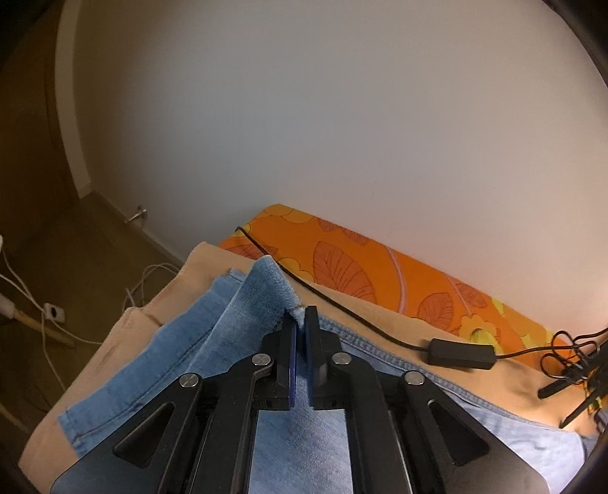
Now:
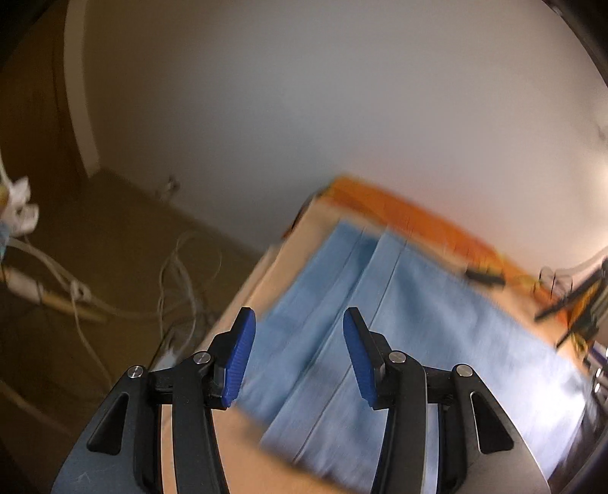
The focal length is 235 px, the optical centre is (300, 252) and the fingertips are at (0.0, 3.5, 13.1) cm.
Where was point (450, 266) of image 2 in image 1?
[398, 349]
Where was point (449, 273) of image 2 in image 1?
[393, 357]
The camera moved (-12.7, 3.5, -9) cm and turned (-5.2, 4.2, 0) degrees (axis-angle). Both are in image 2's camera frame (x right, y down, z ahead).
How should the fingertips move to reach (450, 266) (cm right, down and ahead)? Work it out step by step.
Match in image 1: (398, 349)
Lens distortion: too large to triangulate
Estimated depth ≈ 24.5 cm
Right of the camera ≈ 18.4 cm
Down from the camera ≈ 1.7 cm
From the fingertips = (right, down, depth) - fingertips = (18.4, 1.7, 24.5) - (0.0, 3.5, 13.1) = (18.4, -1.8, 11.4) cm
Between the fingers? no
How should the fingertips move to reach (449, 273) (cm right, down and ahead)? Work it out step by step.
Match in image 1: (393, 357)
Lens distortion: too large to triangulate
Estimated depth ≈ 23.7 cm
Right of the camera ≈ 17.8 cm
Down from the camera ≈ 2.5 cm
From the fingertips = (right, down, depth) - fingertips = (17.8, 2.5, 23.7) - (0.0, 3.5, 13.1) = (17.8, -1.0, 10.6) cm
Between the fingers? no
